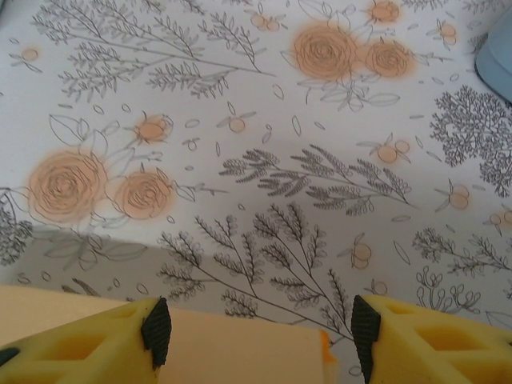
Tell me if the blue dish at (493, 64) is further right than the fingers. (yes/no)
yes
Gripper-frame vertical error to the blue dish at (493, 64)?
6.2cm up
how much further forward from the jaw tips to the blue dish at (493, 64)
13.3cm
